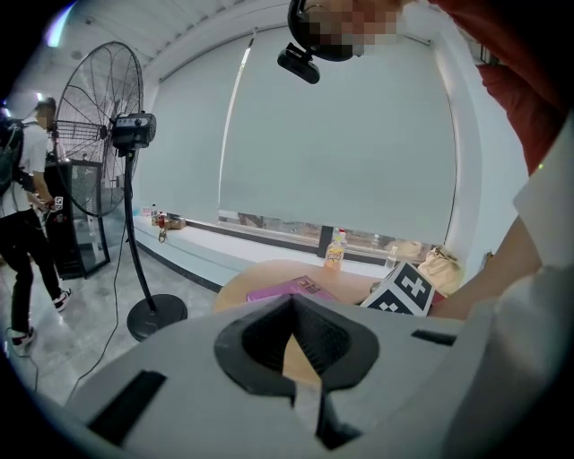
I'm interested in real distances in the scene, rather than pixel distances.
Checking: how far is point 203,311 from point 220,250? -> 46.6 centimeters
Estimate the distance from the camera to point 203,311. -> 76.9 centimeters
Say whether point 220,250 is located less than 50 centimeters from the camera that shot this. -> No
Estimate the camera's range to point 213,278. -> 89.8 centimeters
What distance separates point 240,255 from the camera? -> 80.3 centimeters
